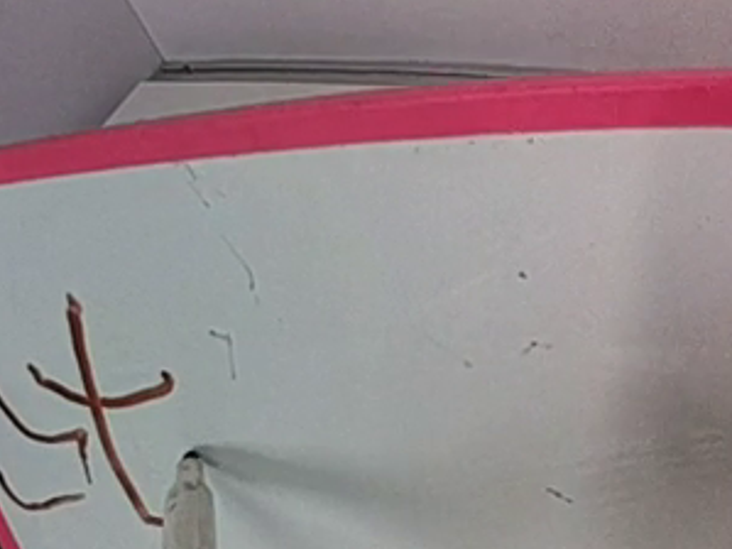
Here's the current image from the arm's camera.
Which is at less depth: the spot at (525, 459) or the spot at (703, 155)? Answer: spot at (703, 155)
How far is the spot at (400, 153) away from the spot at (99, 540)? [cm] Roughly is fine. Answer: 11
Not the pixel distance, the real one: how far is the spot at (282, 229) from the spot at (674, 435)? [cm] Roughly is fine. Answer: 6
Check which of the spot at (282, 229) and the spot at (91, 15) is farther from the camera. Answer: spot at (91, 15)
I'd like the distance from the camera to the spot at (674, 435). [cm] Roughly is fine. Answer: 11
The spot at (99, 540) closer than 40 centimetres to the lens? (yes/no) Answer: Yes
Need depth of the spot at (400, 153) from the camera. [cm] Roughly is fine. Answer: 10
